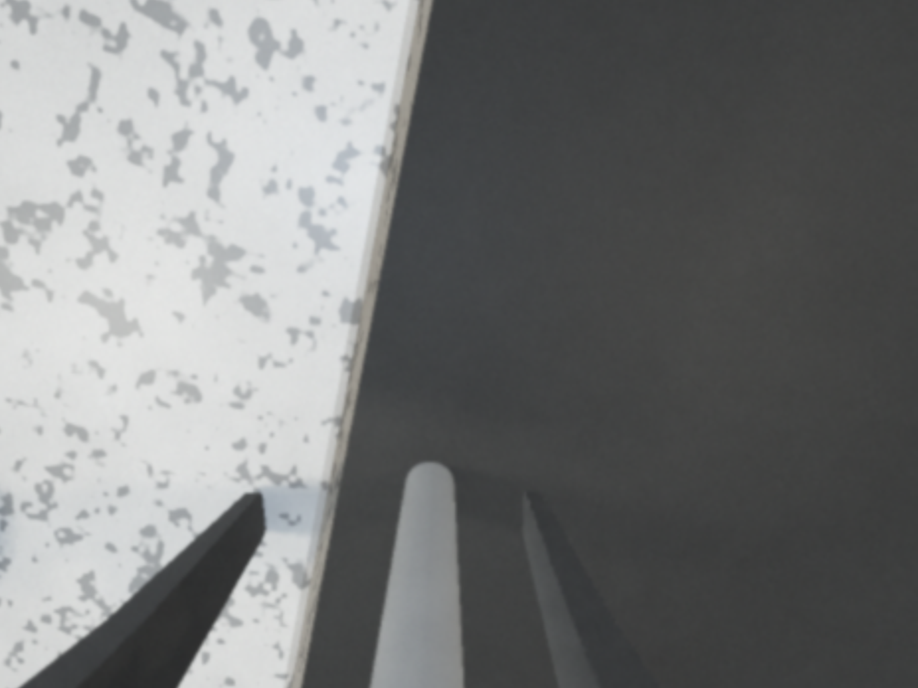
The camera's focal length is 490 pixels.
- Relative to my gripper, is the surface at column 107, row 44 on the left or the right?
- Left.
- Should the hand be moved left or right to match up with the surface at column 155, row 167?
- Left.
